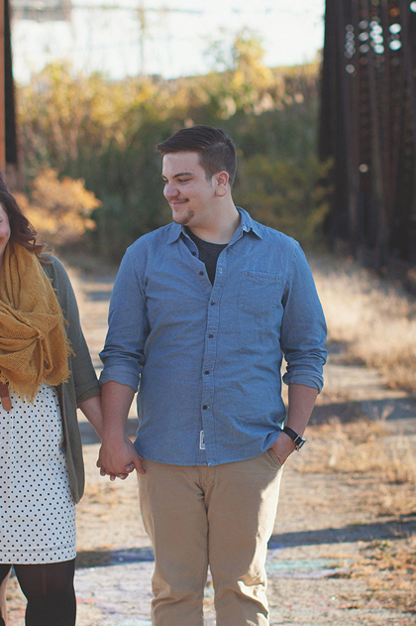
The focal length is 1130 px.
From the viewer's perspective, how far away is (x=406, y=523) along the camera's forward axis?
650 cm

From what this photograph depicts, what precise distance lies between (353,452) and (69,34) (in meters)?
53.2

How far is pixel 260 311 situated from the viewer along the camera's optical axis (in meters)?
3.66

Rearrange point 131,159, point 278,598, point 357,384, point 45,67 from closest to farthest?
point 278,598
point 357,384
point 131,159
point 45,67

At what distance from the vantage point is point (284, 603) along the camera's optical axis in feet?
17.2

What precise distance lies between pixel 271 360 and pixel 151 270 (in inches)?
19.5

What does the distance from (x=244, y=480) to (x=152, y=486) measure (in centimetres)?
30

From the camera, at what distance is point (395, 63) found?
59.5ft

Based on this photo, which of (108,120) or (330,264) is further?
(108,120)

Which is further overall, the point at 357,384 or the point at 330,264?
the point at 330,264

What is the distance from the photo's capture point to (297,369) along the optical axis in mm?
3761

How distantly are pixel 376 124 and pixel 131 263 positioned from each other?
15.6 meters

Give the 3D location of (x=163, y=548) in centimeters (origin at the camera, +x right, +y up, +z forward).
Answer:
(-14, -76, 363)

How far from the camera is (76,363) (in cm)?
375

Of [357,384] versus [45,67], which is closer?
[357,384]

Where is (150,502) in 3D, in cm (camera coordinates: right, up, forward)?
(-19, -62, 365)

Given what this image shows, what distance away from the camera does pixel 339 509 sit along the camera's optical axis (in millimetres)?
6867

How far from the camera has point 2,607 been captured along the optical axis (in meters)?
3.60

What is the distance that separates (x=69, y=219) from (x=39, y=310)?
2448 centimetres

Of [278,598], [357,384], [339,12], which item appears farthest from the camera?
[339,12]

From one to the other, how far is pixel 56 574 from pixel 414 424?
237 inches

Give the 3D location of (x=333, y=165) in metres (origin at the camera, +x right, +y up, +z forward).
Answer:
(2.80, 3.30, 25.42)

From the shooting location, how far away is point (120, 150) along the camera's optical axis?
31163 millimetres
